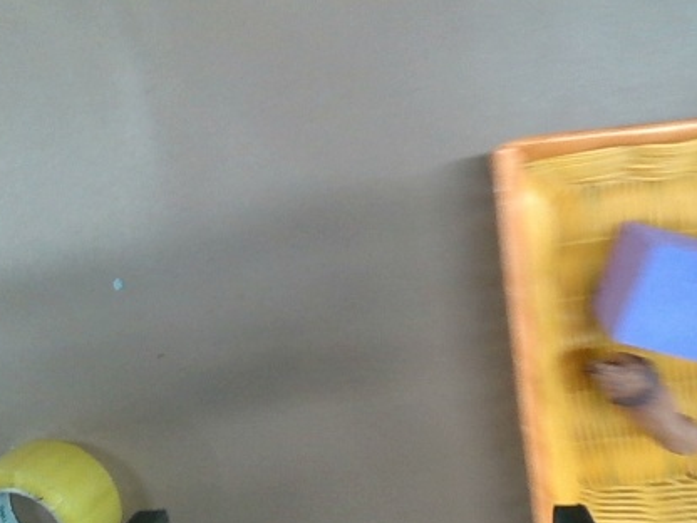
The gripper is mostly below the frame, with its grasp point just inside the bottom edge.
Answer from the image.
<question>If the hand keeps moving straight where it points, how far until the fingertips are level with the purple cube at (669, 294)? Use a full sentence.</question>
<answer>The axial distance from the jaws to the purple cube at (669, 294) is 0.205 m.</answer>
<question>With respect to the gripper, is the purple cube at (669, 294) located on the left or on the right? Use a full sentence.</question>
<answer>Relative to the gripper, the purple cube at (669, 294) is on the right.</answer>
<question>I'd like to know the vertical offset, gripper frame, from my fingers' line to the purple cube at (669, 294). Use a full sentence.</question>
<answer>The gripper's vertical error to the purple cube at (669, 294), expressed in its own frame, is 0.029 m up.</answer>
